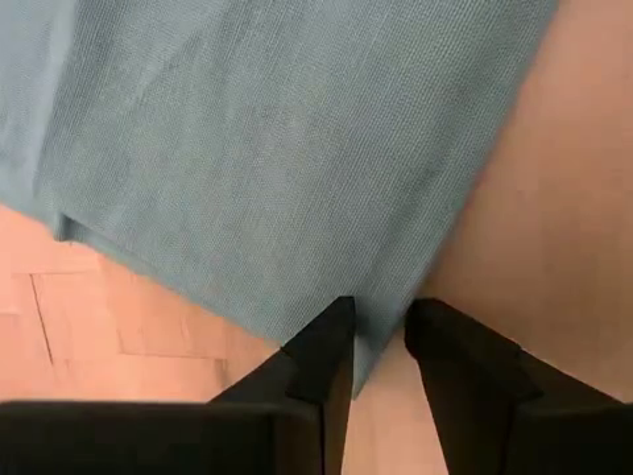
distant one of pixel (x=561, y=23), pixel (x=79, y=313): pixel (x=79, y=313)
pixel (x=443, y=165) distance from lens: 9 cm
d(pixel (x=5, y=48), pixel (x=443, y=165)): 13 cm
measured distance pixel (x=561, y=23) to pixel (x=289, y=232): 7 cm
